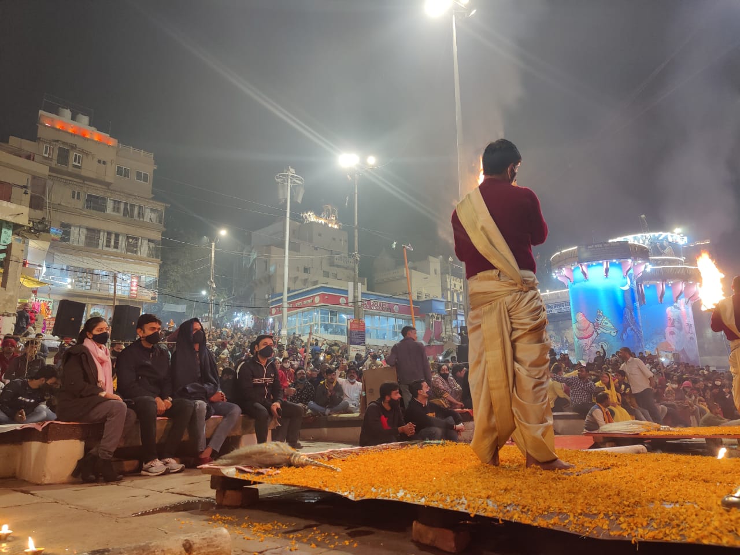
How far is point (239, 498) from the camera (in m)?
3.219
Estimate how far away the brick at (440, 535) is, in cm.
216.8
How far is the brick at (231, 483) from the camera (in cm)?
323.4
